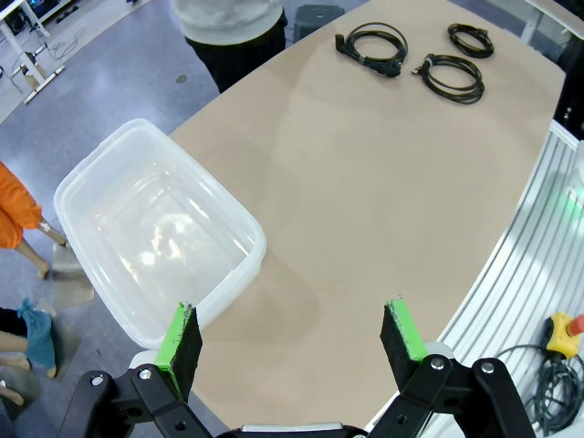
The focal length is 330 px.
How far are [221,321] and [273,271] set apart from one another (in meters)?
0.11

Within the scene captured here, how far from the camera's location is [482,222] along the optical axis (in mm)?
496

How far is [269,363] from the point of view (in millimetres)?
433

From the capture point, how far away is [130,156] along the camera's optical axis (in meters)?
0.52

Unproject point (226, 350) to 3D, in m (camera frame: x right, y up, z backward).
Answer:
(-0.092, -0.181, -0.443)

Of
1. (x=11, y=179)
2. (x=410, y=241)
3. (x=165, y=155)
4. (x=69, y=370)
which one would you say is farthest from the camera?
(x=69, y=370)

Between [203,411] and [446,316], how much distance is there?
1.12m

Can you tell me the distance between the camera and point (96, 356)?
1.31 m

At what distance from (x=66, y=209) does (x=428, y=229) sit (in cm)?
58.1

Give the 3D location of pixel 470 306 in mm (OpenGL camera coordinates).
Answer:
(356, -162, -577)

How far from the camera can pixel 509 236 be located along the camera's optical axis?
62.7 centimetres

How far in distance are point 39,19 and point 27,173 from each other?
227.0 cm

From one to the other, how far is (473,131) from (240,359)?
1.941ft

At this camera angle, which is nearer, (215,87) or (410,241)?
(410,241)

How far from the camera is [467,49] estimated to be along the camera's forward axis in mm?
672

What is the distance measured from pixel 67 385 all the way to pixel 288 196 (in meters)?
1.56

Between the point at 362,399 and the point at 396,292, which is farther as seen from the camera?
the point at 396,292

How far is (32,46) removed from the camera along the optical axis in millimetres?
2533

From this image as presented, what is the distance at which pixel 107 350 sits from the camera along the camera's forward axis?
52.09 inches

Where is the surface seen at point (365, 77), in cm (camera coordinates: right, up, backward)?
(15.9, 31.6, -64.9)

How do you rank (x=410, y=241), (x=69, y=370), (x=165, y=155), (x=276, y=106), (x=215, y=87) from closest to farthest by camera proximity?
(x=410, y=241), (x=165, y=155), (x=276, y=106), (x=69, y=370), (x=215, y=87)

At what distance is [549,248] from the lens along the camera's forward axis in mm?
606

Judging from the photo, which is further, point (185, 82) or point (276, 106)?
point (185, 82)
